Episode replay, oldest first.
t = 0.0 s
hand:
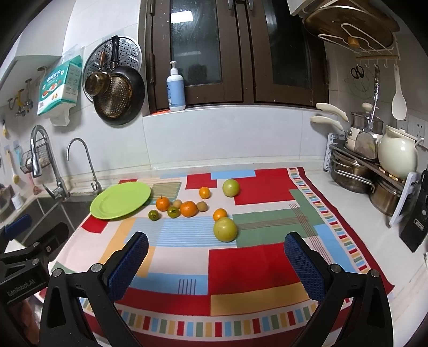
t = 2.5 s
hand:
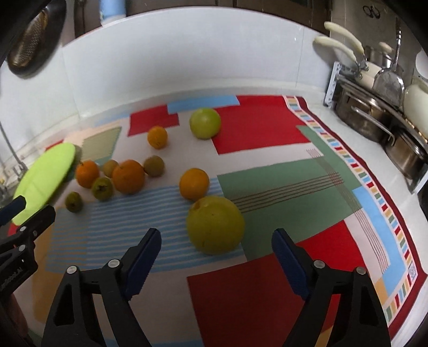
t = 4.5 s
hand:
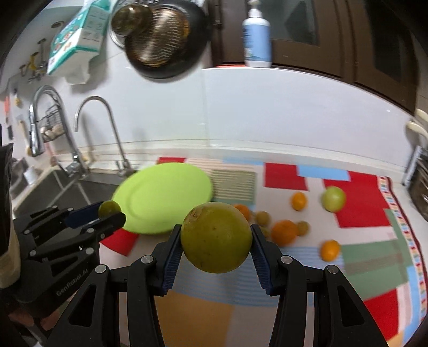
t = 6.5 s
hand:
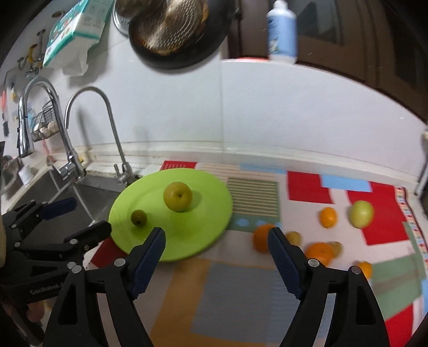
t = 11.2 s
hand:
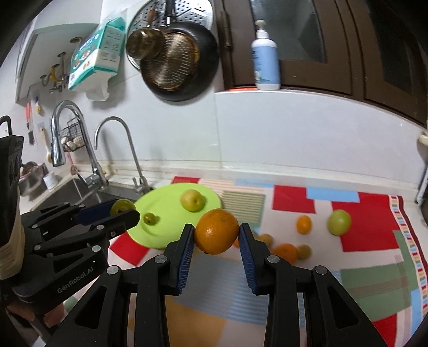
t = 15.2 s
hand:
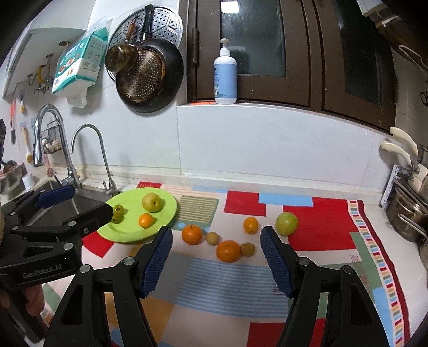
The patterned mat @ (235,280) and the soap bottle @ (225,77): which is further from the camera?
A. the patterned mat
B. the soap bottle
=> B.
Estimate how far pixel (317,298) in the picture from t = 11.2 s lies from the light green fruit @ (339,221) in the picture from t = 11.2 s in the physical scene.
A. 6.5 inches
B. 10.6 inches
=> B.
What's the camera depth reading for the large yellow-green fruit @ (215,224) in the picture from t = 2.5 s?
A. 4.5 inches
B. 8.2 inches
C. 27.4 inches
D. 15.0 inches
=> A.
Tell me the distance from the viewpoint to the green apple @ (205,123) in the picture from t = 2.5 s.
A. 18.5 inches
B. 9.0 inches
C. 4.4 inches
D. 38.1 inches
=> B.
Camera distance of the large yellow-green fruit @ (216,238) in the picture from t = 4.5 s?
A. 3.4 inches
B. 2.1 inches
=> A.
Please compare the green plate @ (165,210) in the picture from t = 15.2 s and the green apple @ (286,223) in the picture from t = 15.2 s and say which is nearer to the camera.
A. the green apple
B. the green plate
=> A.
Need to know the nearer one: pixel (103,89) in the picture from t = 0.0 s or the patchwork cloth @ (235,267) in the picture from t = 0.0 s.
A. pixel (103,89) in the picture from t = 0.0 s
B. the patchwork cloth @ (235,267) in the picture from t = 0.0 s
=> B.
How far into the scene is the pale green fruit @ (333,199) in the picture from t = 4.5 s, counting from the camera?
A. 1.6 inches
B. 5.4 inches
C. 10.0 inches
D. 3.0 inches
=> C.
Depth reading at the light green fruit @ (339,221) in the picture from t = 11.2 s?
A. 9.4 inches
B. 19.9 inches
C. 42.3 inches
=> A.
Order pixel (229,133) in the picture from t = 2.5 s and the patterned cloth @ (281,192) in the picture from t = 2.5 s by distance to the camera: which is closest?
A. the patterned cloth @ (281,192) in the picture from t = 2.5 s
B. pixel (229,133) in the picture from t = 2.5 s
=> A.
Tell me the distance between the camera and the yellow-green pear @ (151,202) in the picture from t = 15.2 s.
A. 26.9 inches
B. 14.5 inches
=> B.
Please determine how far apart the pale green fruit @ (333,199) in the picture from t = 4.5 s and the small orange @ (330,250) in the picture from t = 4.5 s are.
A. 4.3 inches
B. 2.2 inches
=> A.
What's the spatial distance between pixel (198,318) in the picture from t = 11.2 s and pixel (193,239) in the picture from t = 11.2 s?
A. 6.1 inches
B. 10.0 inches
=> A.
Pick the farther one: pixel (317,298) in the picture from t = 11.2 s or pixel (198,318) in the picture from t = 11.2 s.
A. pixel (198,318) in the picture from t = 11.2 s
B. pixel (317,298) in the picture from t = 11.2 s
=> A.
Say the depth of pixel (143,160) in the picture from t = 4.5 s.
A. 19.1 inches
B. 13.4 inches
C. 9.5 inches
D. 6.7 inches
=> A.
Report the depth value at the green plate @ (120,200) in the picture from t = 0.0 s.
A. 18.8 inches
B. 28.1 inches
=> A.
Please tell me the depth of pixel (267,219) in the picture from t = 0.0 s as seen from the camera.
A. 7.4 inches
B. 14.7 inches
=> B.
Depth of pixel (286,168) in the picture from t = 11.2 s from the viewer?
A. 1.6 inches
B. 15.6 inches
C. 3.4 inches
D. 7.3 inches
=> B.
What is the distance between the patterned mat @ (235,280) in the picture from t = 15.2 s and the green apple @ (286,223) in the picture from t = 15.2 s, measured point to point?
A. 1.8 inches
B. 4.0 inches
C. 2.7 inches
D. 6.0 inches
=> D.
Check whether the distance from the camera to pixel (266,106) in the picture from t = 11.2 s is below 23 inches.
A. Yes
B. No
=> A.
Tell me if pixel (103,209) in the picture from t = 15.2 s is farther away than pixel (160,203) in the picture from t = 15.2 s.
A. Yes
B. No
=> B.
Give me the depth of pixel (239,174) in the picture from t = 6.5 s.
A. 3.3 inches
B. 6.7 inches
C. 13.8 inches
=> C.
